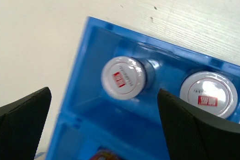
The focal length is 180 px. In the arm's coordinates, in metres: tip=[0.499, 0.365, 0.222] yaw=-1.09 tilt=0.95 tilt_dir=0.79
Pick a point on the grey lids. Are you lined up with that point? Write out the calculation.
Grey lids: pixel (124, 77)
Where the gripper would land if lowered vertically: (136, 84)
Error right in the picture ≈ -0.016 m
Error up in the picture ≈ 0.010 m
Picture right, in the arm's axes = (cos(yaw), sin(yaw)) = (cos(-1.09), sin(-1.09)) = (0.462, -0.887)
Picture up, in the arm's axes = (-sin(yaw), cos(yaw)) = (0.887, 0.462)
Move = error right · picture right + error up · picture up = -0.016 · (0.462, -0.887) + 0.010 · (0.887, 0.462) = (0.001, 0.019) m
New position = tip + move = (0.499, 0.365) + (0.001, 0.019) = (0.500, 0.384) m
Length of the move = √(0.001² + 0.019²) = 0.019 m
Lined up (within 0.02 m)? 0.019 < 0.02, so yes
